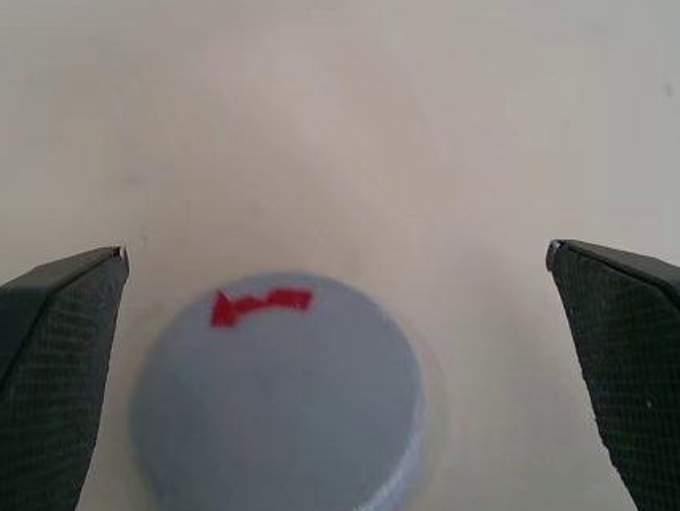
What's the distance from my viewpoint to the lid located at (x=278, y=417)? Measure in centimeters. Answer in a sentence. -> In this image, the depth of the lid located at (x=278, y=417) is roughly 10.1 centimeters.
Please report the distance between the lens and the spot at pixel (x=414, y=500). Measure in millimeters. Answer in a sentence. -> The spot at pixel (x=414, y=500) has a depth from the camera of 97 millimeters.
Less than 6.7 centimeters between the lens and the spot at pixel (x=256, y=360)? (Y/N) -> N
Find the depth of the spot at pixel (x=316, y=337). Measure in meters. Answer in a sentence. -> The spot at pixel (x=316, y=337) appears at a camera distance of 0.112 meters.
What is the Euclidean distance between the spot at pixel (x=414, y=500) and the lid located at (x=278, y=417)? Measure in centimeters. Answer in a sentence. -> The estimated distance from the lid located at (x=278, y=417) to the spot at pixel (x=414, y=500) is 2.4 centimeters.
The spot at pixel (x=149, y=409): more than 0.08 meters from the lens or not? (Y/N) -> Y
